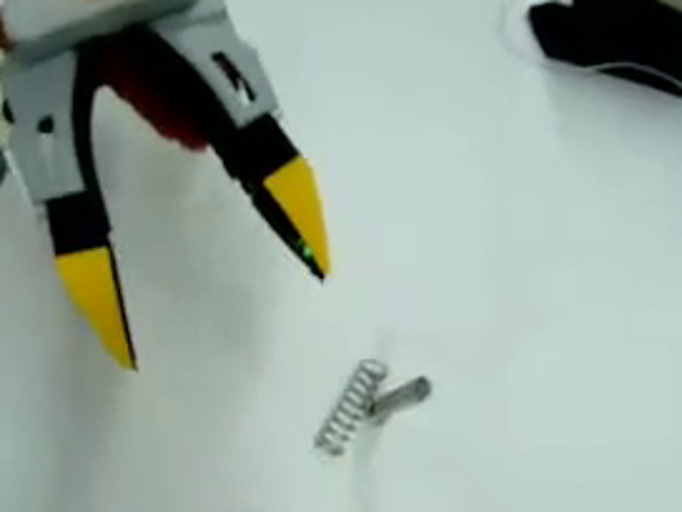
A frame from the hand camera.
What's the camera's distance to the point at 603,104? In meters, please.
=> Roughly 0.452 meters.
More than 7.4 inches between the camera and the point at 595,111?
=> yes
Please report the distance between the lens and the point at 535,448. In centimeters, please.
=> I'd say 28.3 centimeters.
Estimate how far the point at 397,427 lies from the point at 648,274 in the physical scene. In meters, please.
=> 0.250 meters
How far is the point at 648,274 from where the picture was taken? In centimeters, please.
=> I'd estimate 37.0 centimeters.
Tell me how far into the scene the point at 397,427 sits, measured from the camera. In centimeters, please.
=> Maybe 26.9 centimeters.
